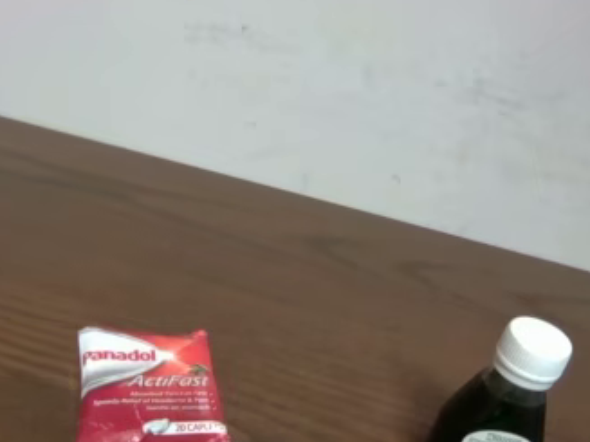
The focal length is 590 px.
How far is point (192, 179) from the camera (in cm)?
59.3
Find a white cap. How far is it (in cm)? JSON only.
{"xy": [534, 349], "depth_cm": 25.5}
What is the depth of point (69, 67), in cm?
58.8
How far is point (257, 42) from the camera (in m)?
0.547
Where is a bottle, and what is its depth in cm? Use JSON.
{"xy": [486, 439], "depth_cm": 27.6}
